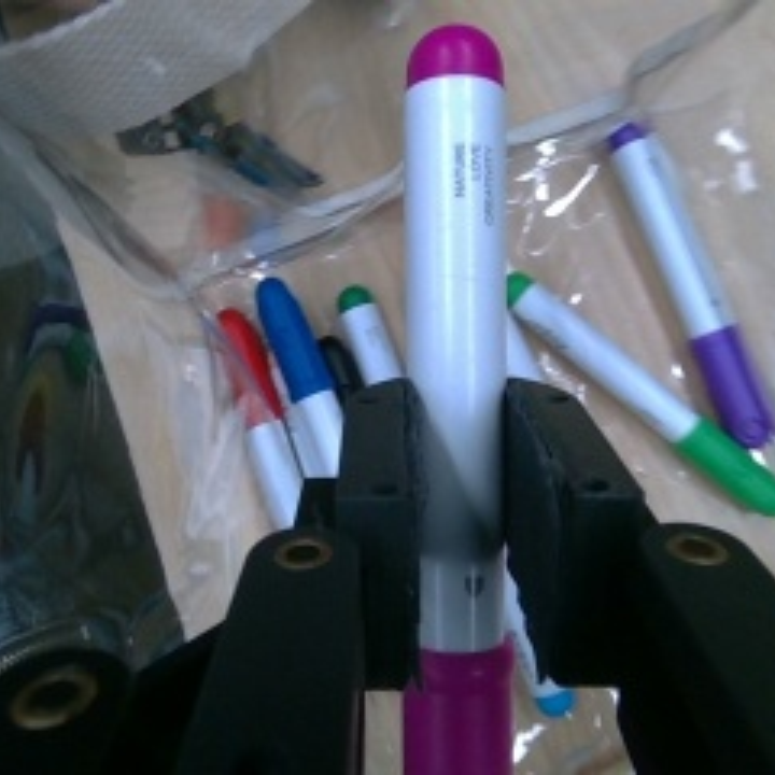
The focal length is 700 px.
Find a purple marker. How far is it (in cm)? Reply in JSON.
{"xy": [640, 166], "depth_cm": 27.1}
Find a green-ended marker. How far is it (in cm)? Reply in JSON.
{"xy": [699, 440], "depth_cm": 26.0}
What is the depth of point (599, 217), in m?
0.283
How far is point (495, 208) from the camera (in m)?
0.112
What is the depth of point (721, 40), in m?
0.292
